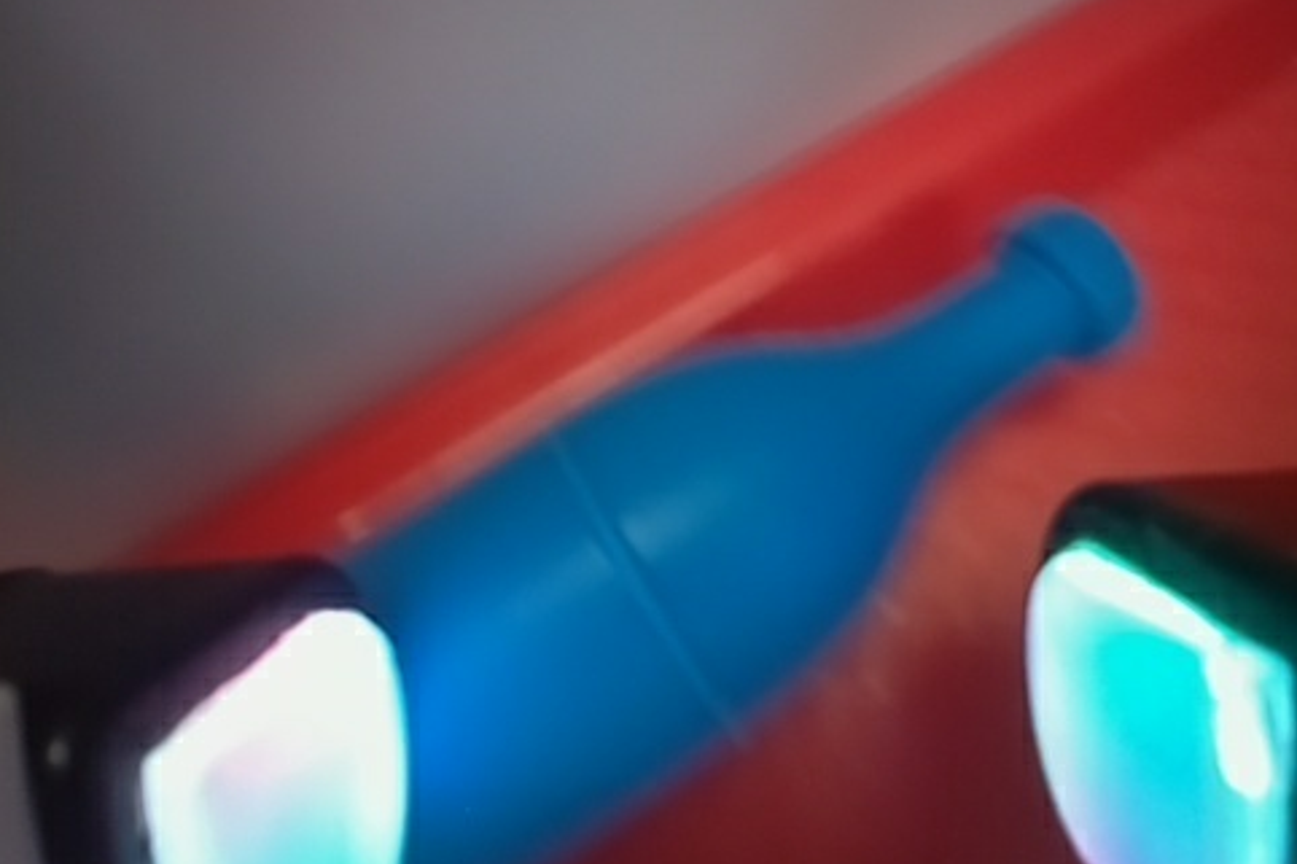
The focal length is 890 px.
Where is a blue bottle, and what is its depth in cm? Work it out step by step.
Pixel: (709, 536)
Endpoints: (410, 736), (1136, 277)
Span in pixels = sqrt((1136 - 410)**2 + (736 - 277)**2) = 859 px
True span ~ 7.7 cm
Depth = focal length * true span / span in pixels = 890 * 7.7 / 859 = 8.0 cm
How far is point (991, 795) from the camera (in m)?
0.086
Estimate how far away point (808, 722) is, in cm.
8.9
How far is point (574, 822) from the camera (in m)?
0.074
